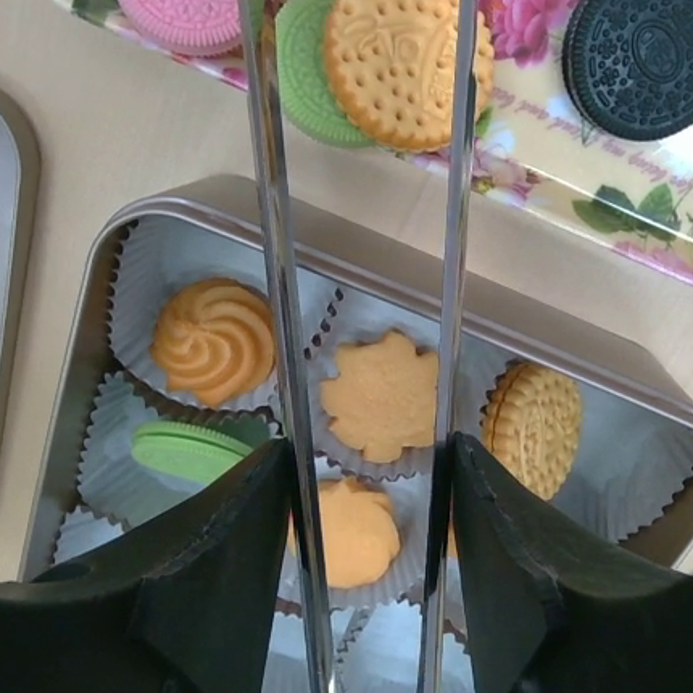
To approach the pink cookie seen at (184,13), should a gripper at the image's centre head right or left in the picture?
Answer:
Left
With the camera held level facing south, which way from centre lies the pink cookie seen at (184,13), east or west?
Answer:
East
